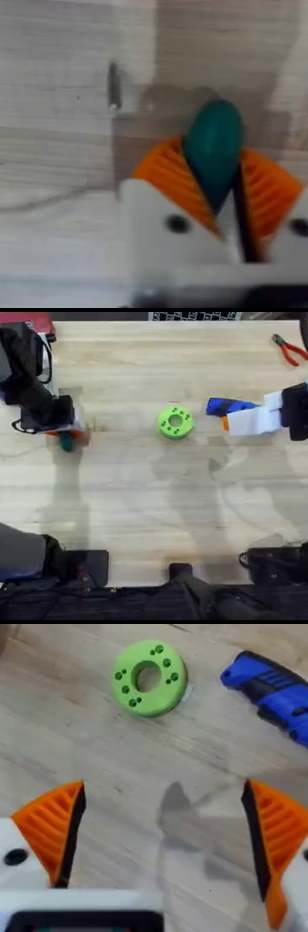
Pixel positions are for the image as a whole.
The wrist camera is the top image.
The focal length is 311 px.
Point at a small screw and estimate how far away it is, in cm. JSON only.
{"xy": [112, 86], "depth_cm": 17.2}
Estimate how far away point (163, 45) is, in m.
0.163
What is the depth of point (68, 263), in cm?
23.1
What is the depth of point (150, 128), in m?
0.184
